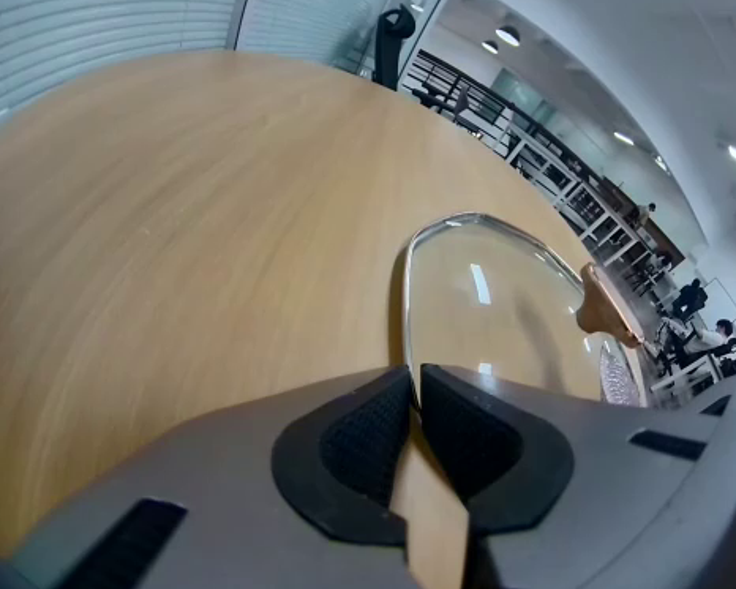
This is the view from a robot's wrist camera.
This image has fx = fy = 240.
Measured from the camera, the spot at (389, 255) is 6.4 in away.
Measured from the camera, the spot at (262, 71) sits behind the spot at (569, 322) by 4.4 in.
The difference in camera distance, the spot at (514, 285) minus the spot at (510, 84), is -96.3 in.
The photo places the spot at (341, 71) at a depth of 19.8 in.
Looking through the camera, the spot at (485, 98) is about 98.7 in away.
